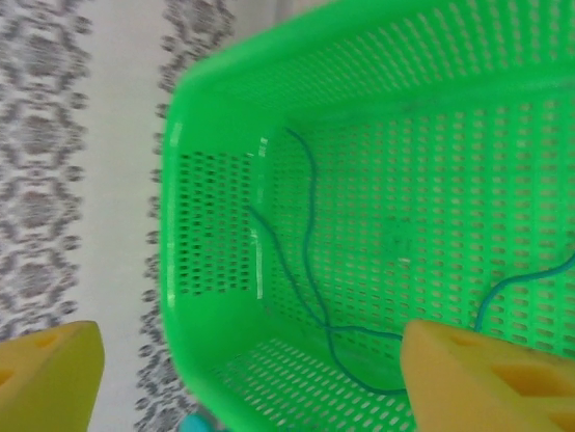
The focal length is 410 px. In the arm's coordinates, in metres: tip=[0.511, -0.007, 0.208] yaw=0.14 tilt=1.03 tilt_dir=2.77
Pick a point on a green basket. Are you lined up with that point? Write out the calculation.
Green basket: pixel (429, 88)
Going straight down, the gripper lands at: (567, 252)
Gap right in the picture ≈ -0.069 m
Gap up in the picture ≈ 0.095 m
Picture right, in the arm's axes = (cos(yaw), sin(yaw)) = (cos(0.14), sin(0.14)) = (0.990, 0.140)
Picture up, in the arm's axes = (-sin(yaw), cos(yaw)) = (-0.140, 0.990)
Move = gap right × picture right + gap up × picture up = -0.069 × (0.990, 0.140) + 0.095 × (-0.140, 0.990) = (-0.082, 0.084) m
Goal = tip + move = (0.511, -0.007) + (-0.082, 0.084) = (0.429, 0.077) m
Distance to move = √((-0.082)² + 0.084²) = 0.117 m
Lined up (within 0.02 m)? 0.117 ≥ 0.02, so no
